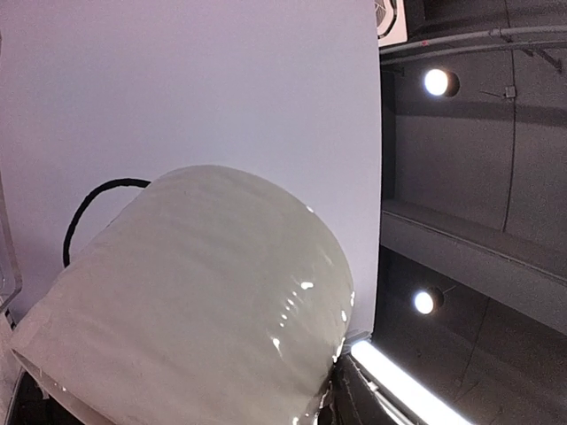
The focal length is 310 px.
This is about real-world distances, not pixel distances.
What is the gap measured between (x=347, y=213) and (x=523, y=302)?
5.532ft

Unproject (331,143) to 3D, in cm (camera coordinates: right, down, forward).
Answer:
(11.1, -16.3, 71.9)

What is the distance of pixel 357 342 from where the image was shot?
2.577ft

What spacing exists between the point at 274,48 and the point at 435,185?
2.453 metres

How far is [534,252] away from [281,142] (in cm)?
204.6

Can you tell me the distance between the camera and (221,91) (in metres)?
0.580

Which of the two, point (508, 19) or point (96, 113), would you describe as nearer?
point (96, 113)

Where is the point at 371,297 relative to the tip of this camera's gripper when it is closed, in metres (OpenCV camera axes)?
(0.266, 0.209, 0.817)

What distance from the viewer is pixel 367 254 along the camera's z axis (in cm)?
85.2

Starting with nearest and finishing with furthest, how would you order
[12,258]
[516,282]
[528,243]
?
1. [12,258]
2. [516,282]
3. [528,243]

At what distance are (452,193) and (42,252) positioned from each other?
2786 mm

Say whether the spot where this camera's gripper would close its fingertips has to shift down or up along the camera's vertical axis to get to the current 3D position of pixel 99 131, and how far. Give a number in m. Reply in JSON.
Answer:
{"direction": "up", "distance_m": 0.201}

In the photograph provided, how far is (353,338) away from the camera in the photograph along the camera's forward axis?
867 mm

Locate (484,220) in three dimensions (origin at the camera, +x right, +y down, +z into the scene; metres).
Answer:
(1.634, 0.056, 2.208)

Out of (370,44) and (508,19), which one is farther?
(508,19)

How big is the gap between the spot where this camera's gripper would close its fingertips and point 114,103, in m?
0.570

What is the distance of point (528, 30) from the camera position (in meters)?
1.160

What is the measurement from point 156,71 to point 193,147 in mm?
168

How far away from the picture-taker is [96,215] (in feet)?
1.740

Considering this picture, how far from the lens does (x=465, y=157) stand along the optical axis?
7.497ft

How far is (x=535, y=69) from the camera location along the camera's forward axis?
5.067 ft

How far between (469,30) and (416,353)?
337.9cm

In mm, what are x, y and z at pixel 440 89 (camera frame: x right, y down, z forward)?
(1031, -814, 1783)

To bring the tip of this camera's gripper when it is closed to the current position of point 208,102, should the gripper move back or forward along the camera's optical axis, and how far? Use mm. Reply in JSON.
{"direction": "forward", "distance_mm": 481}

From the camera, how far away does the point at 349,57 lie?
686mm

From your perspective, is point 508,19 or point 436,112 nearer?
point 508,19

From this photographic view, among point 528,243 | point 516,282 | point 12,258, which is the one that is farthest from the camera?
point 528,243
